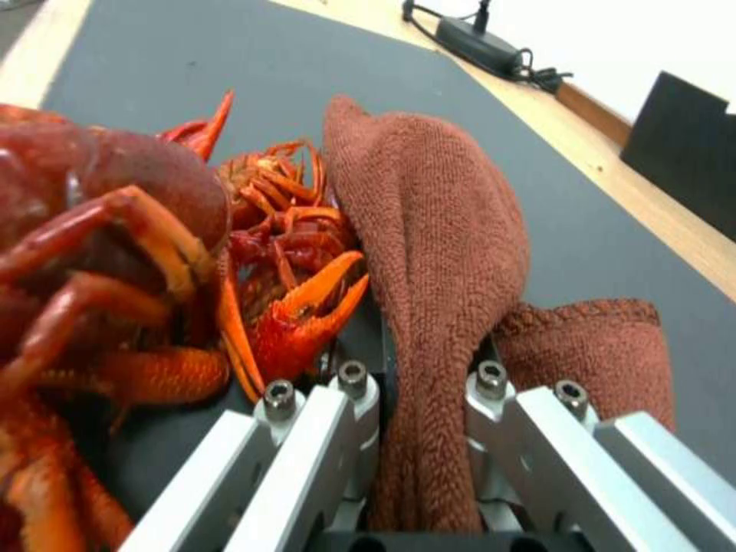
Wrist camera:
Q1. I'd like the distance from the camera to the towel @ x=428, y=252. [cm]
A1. The photo places the towel @ x=428, y=252 at a depth of 11.5 cm.

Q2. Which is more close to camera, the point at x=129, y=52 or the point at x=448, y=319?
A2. The nearer to the camera, of the point at x=129, y=52 and the point at x=448, y=319, is the point at x=448, y=319.

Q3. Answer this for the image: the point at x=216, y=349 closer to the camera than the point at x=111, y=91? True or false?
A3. true

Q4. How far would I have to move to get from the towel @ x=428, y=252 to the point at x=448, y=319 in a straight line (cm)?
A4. The vector from the towel @ x=428, y=252 to the point at x=448, y=319 has a length of 1.9 cm.

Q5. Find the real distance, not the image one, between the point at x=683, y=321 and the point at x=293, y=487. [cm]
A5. The 3D distance between the point at x=683, y=321 and the point at x=293, y=487 comes to 25.7 cm.

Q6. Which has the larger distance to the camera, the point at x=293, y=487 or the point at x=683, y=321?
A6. Looking at the point at x=293, y=487 and the point at x=683, y=321, the one further back is the point at x=683, y=321.

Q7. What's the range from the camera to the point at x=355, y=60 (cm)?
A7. The scene depth at the point at x=355, y=60 is 37.1 cm.

